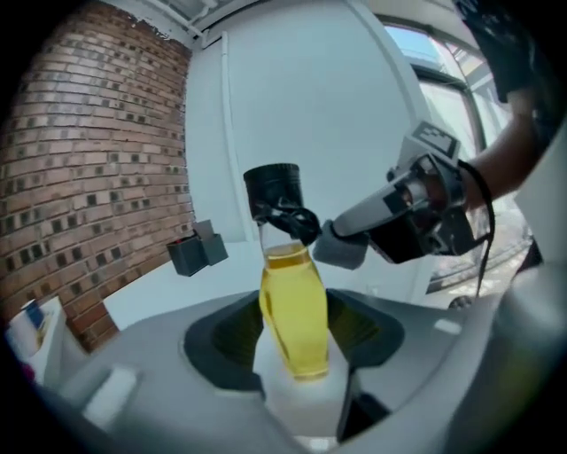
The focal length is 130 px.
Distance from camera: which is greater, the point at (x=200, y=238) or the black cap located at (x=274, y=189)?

The point at (x=200, y=238)

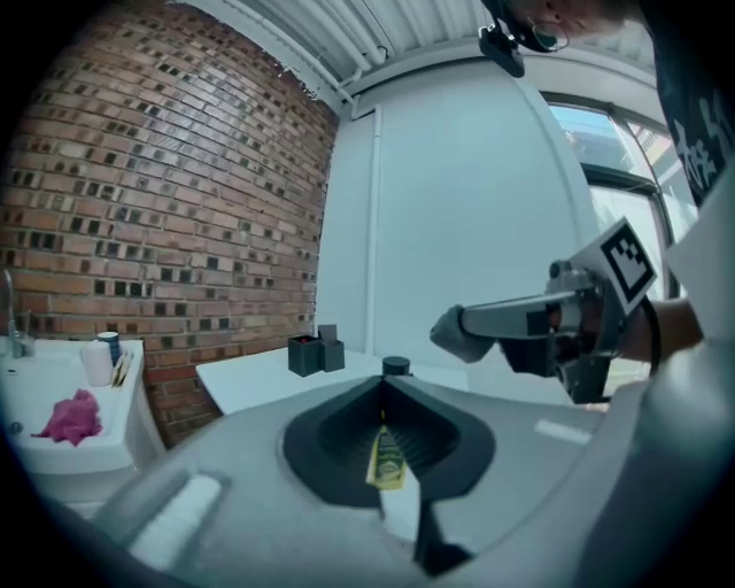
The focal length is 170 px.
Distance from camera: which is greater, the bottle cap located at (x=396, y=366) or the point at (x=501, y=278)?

The point at (x=501, y=278)

